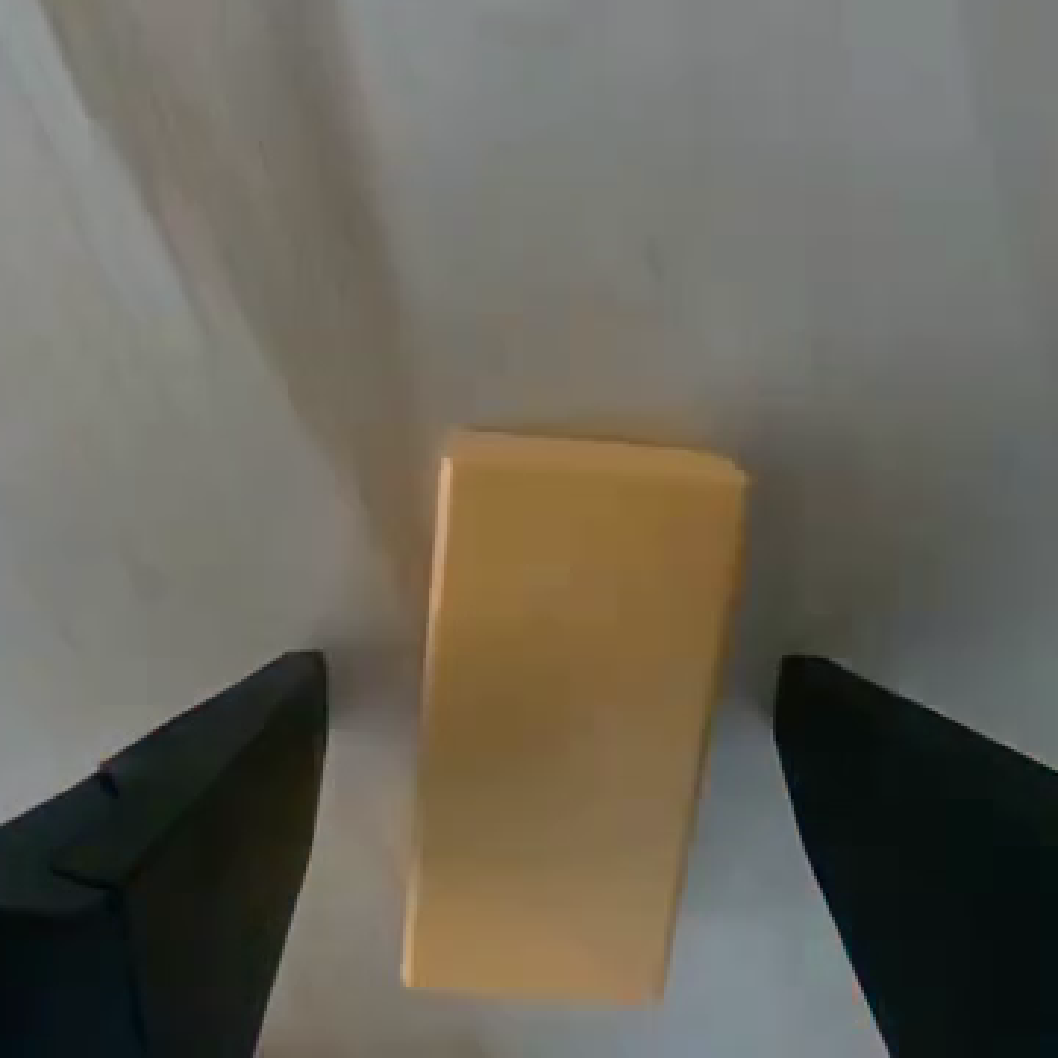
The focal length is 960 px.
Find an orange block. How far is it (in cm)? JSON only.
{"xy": [589, 527], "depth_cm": 8.7}
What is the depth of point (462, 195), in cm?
9.3
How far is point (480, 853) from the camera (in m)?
0.097
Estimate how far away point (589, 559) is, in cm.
8.8
